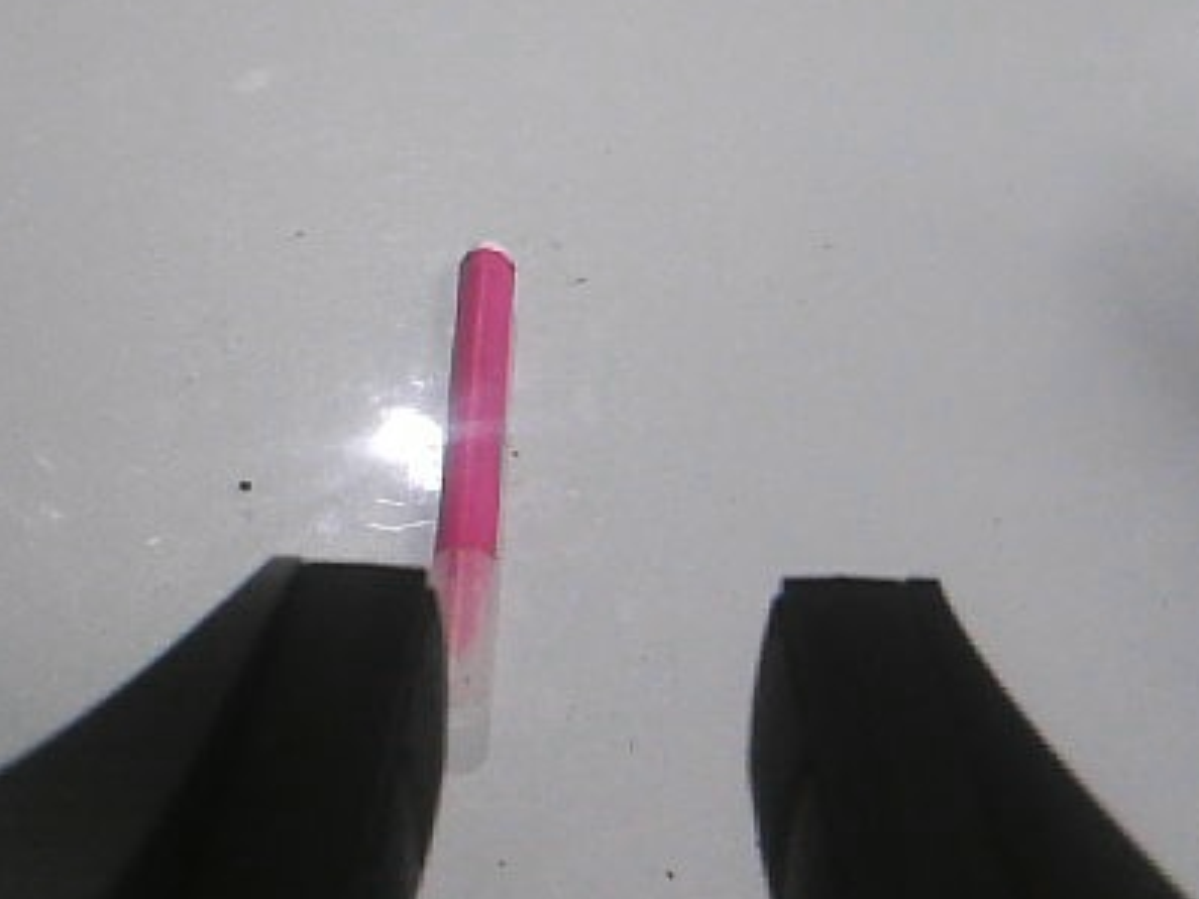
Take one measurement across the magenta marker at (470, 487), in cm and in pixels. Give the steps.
True size ≈ 13.8 cm
Edges: (454, 757), (485, 246)
Apparent size = sqrt((485 - 454)^2 + (757 - 246)^2) = 512 px
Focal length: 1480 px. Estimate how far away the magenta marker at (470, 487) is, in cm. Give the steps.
Depth = focal length * true size / apparent size = 1480 * 13.8 / 512 = 39.9 cm
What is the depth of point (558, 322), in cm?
41.6
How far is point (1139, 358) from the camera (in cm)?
42.3
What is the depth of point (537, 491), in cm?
38.4
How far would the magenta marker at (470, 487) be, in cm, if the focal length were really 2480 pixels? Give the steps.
Depth = focal length * true size / apparent size = 2480 * 13.8 / 512 = 66.8 cm
